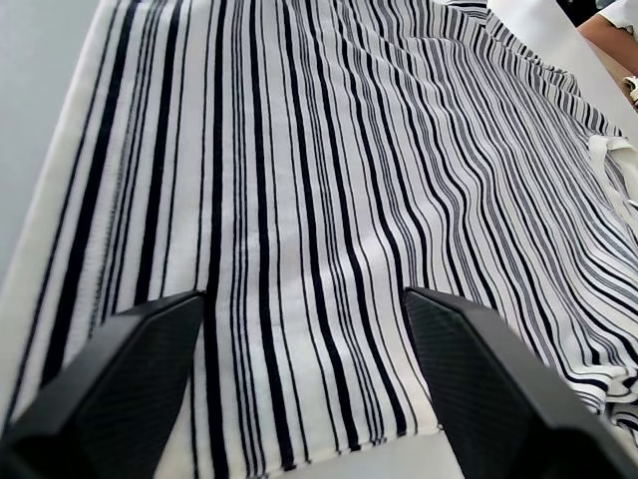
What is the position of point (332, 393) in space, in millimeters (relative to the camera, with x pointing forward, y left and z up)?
(106, -6, -46)

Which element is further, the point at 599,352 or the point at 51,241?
the point at 599,352

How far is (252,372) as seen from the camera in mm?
102

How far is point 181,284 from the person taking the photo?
105 mm

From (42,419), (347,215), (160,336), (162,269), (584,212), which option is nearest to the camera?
(42,419)

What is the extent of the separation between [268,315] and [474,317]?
0.07m

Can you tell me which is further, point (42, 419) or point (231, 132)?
point (231, 132)

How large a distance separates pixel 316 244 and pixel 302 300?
27 mm

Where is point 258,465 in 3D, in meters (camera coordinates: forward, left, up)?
(0.091, 0.017, -0.061)

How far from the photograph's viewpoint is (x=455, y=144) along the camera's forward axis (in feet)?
0.68

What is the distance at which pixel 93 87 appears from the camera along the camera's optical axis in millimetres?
117

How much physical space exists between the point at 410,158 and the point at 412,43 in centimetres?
13.4

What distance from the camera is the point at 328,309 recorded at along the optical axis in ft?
0.40

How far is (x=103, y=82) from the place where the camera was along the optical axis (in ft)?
0.39

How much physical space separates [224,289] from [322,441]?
0.199ft

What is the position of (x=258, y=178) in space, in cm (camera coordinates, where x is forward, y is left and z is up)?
(13.4, 2.6, 3.7)

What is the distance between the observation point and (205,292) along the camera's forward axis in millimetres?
107

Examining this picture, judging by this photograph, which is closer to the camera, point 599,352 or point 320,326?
point 320,326

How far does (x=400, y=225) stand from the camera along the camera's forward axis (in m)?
0.16

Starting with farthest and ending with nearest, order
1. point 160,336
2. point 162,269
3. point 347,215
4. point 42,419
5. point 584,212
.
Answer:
1. point 584,212
2. point 347,215
3. point 162,269
4. point 160,336
5. point 42,419

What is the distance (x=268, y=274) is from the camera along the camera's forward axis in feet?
0.39

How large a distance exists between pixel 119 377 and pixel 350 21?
10.10 inches

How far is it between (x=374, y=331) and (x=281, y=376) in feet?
0.14
